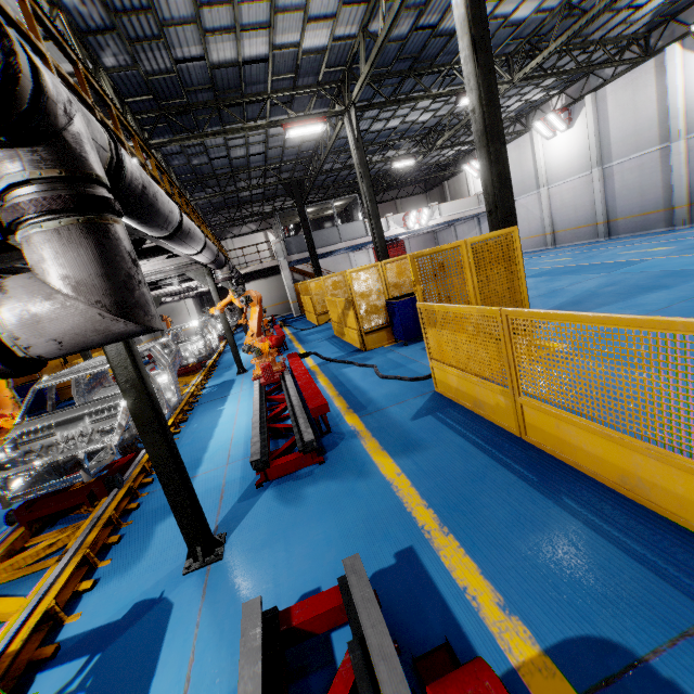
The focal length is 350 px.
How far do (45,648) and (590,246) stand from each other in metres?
24.6

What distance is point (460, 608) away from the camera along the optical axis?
2.28 metres

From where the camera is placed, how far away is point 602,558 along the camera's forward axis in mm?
2350

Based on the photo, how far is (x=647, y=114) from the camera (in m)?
17.1

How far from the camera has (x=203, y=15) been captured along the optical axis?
868 cm

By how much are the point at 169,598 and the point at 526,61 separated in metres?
22.2

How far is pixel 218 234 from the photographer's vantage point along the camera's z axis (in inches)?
1334

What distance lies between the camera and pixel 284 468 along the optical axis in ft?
14.2

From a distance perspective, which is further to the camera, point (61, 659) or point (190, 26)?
point (190, 26)

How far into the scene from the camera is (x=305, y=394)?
5.42 m

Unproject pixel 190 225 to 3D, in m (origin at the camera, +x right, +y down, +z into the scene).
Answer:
(-2.21, -1.72, 4.89)

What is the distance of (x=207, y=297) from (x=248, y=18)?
27.8 meters

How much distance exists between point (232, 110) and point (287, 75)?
2756 mm

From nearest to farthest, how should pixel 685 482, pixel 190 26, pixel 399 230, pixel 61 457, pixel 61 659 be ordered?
1. pixel 685 482
2. pixel 61 659
3. pixel 61 457
4. pixel 190 26
5. pixel 399 230

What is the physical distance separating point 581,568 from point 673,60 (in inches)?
916

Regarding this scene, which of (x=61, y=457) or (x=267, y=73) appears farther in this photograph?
(x=267, y=73)

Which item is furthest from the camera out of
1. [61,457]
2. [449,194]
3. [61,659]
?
[449,194]

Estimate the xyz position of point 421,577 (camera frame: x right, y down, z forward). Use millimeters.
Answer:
(549, 1703, 2564)

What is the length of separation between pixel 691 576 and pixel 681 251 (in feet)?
46.1

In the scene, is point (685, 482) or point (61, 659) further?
point (61, 659)

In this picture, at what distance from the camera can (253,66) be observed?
11.1 m

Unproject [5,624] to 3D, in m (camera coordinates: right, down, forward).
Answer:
(-3.15, 2.56, 3.20)

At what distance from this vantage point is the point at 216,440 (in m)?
6.17
